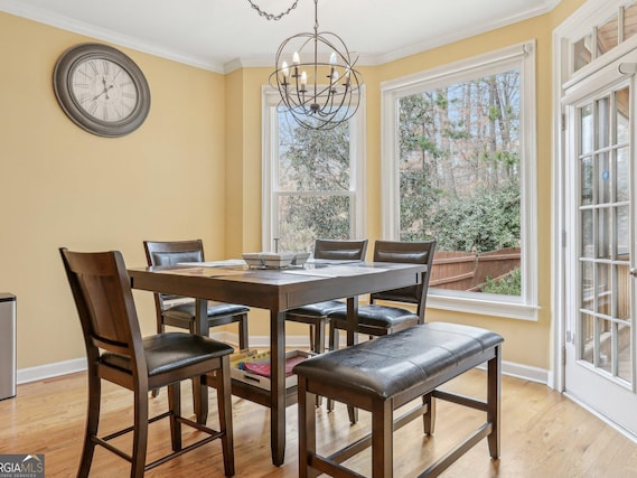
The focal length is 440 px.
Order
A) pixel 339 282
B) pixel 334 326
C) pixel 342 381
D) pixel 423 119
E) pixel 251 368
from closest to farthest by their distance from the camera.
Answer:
1. pixel 342 381
2. pixel 339 282
3. pixel 251 368
4. pixel 334 326
5. pixel 423 119

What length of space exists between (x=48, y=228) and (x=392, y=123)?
9.49ft

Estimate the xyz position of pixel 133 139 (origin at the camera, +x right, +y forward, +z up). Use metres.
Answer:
(-1.56, 3.80, 0.84)

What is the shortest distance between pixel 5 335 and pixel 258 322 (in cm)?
193

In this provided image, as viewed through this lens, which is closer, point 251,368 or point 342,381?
point 342,381

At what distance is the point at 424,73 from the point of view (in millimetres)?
3708

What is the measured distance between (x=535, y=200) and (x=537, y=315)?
82 cm

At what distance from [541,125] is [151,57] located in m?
3.24

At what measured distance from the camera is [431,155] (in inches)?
149

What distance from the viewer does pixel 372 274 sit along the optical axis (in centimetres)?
210

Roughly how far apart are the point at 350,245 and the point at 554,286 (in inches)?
56.1

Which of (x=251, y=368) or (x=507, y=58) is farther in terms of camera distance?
(x=507, y=58)

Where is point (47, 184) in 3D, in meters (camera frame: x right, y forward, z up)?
(-1.99, 3.32, 0.40)

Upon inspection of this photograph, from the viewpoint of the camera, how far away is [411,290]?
2994 mm

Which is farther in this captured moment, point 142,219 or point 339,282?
point 142,219

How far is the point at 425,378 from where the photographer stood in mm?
1619

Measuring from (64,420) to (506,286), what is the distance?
3086 millimetres

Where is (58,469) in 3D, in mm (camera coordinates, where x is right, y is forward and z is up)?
(-1161, 2020, -1033)

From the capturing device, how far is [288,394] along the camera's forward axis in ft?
7.01

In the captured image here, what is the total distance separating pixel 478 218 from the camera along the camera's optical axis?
11.5ft

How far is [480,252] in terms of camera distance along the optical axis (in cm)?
353

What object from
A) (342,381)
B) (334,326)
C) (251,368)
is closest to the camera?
(342,381)

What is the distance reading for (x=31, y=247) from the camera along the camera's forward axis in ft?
10.7
